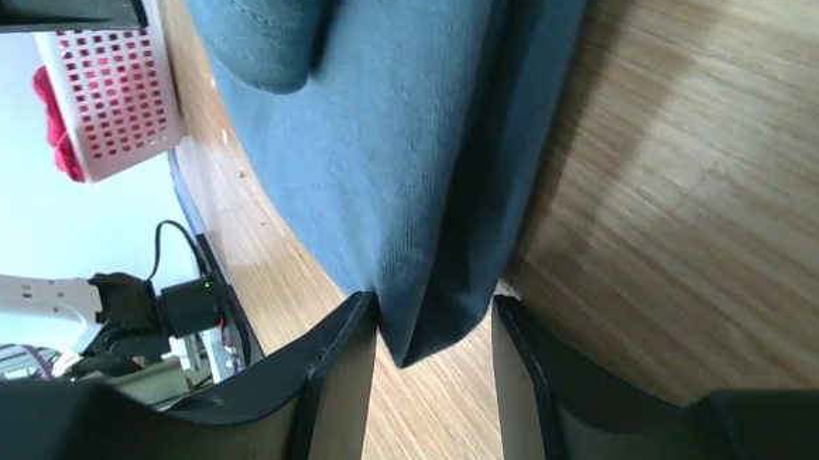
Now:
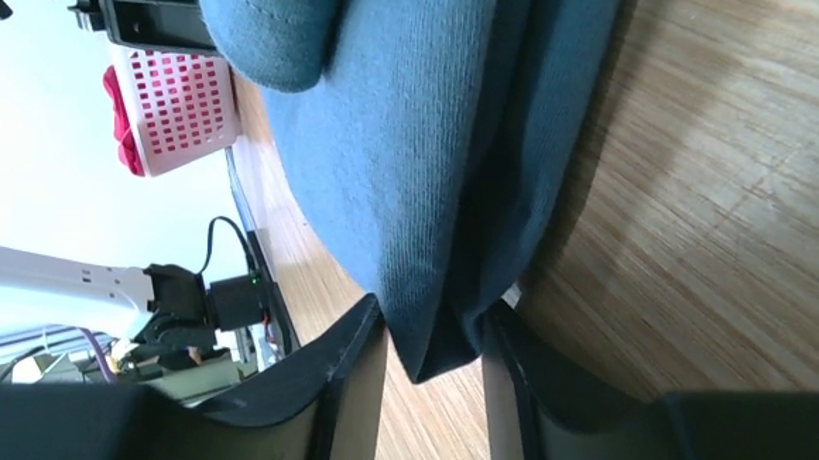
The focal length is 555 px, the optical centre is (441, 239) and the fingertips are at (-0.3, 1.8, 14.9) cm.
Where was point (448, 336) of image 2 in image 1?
[431, 321]
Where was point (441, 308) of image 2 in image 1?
[427, 295]
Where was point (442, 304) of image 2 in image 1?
[429, 291]
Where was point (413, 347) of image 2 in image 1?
[401, 335]
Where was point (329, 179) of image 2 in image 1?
[321, 176]
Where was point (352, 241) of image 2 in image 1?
[346, 234]
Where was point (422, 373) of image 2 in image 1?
[406, 360]
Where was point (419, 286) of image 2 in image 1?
[410, 274]
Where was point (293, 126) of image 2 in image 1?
[264, 126]
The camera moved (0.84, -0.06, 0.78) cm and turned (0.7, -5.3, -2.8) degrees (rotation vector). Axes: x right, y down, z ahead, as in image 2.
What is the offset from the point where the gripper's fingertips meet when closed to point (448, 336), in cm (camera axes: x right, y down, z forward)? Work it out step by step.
Match in image 1: (431, 321)
Lens distortion: small
With the camera's turn undone = (431, 321) rotated by (-0.7, 5.3, 2.8) degrees = (478, 329)
Parallax in x = 478 - 448 = 30 px
Pixels from centre = 478 - 441 = 37 px
Depth = (focal length × move right - pixels from centre × move ahead) / parallax = (555 × 0.84 - 37 × 0.78) / 30 = (466.2 - 28.86) / 30 = 437.34 / 30 = 14.6 cm
Right of the camera = (x - centre x) × depth / focal length = (448 - 441) × 14.6 / 555 = 0.2 cm
Down from the camera = (y - centre y) × depth / focal length = (336 - 239) × 14.6 / 555 = 2.6 cm
From the fingertips = (right, down, depth) - fingertips = (0.2, 2.6, 14.6) - (-0.3, 1.8, 14.9) = (0.5, 0.8, -0.3) cm
Is that point where the fingertips would close? yes
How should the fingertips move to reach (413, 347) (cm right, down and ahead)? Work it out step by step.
Match in image 1: (401, 335)
Lens distortion: small
With the camera's turn undone = (401, 335) rotated by (-0.7, 5.3, 2.8) degrees = (448, 341)
Parallax in x = 448 - 413 = 35 px
Pixels from centre = 448 - 441 = 7 px
Depth = (focal length × move right - pixels from centre × move ahead) / parallax = (555 × 0.84 - 7 × 0.78) / 35 = (466.2 - 5.46) / 35 = 460.74 / 35 = 13.2 cm
Right of the camera = (x - centre x) × depth / focal length = (413 - 441) × 13.2 / 555 = -0.7 cm
Down from the camera = (y - centre y) × depth / focal length = (347 - 239) × 13.2 / 555 = 2.6 cm
From the fingertips = (right, down, depth) - fingertips = (-0.7, 2.6, 13.2) - (-0.3, 1.8, 14.9) = (-0.4, 0.8, -1.7) cm
Is that point where the fingertips would close? yes
